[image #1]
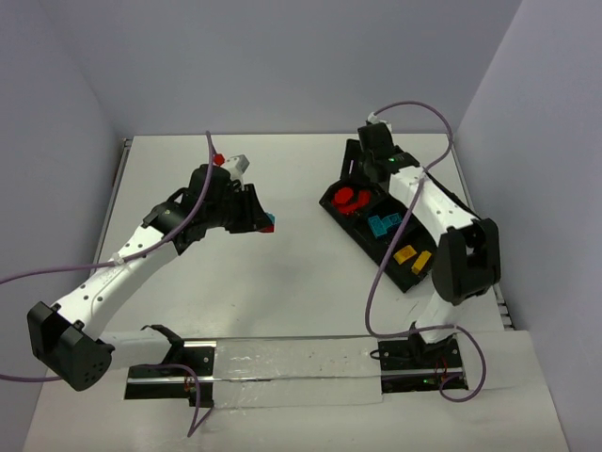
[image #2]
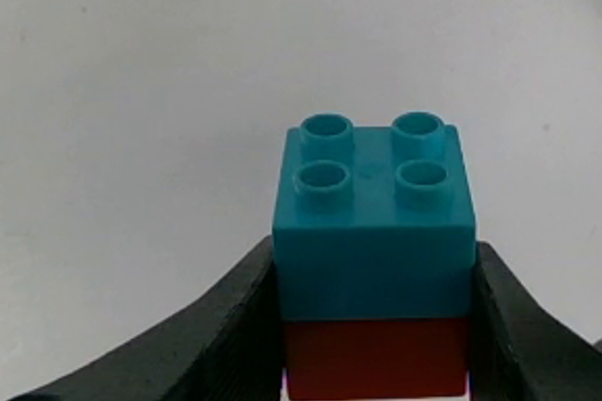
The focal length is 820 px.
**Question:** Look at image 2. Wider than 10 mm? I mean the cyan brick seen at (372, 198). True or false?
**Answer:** True.

